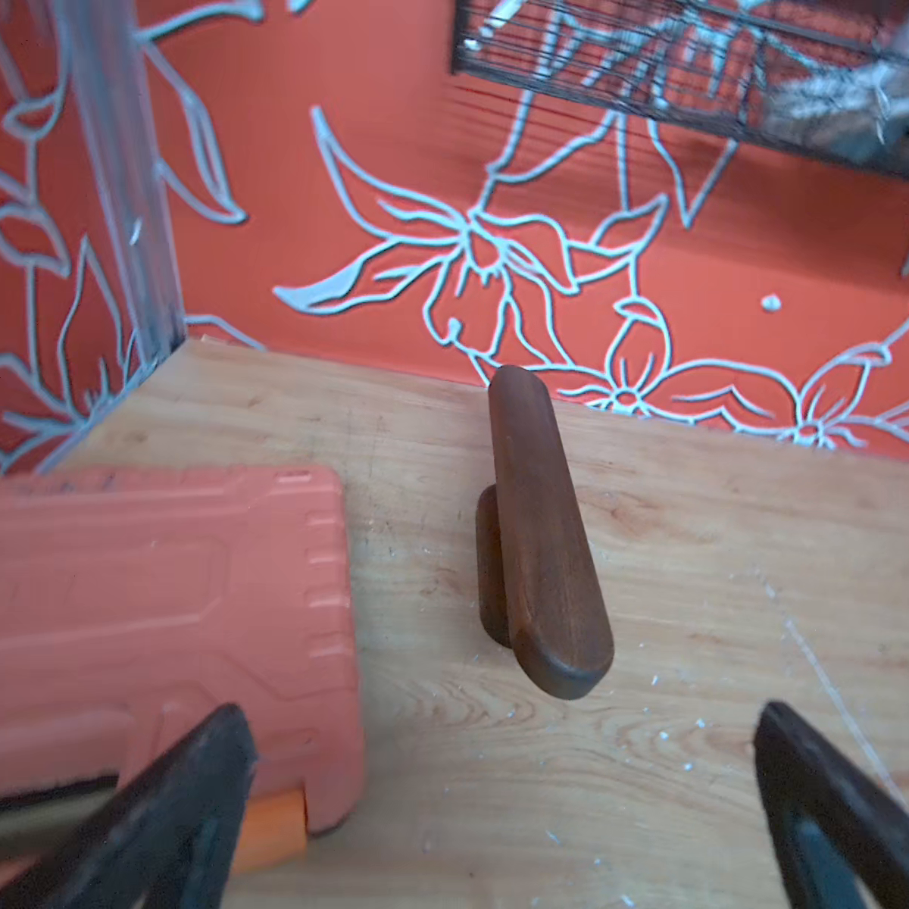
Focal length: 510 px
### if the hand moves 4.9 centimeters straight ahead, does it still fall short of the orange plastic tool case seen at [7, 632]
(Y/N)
Y

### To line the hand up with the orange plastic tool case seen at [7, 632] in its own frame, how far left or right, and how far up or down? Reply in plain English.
Aligning the claw with the orange plastic tool case seen at [7, 632] in the gripper's frame takes 20.7 centimeters to the left and 7.6 centimeters down.

